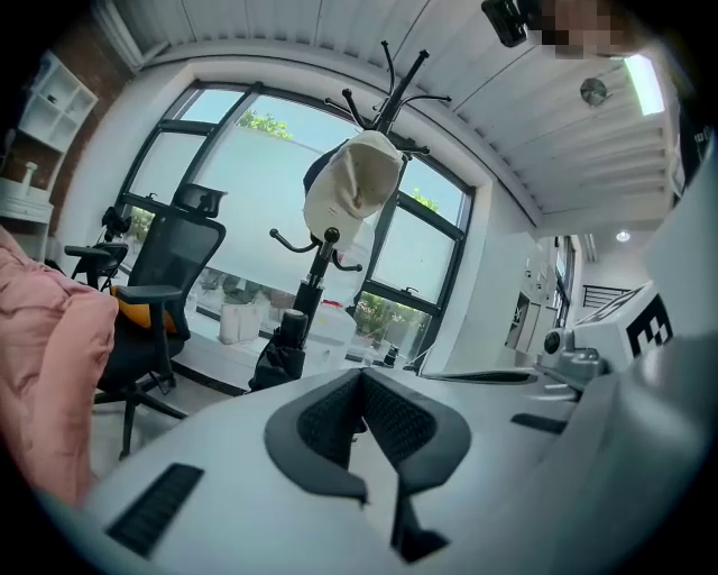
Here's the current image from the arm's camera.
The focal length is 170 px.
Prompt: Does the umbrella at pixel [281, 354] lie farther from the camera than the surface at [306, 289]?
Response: no

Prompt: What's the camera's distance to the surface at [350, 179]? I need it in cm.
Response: 25.7 cm

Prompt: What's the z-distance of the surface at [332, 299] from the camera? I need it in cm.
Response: 76.0 cm

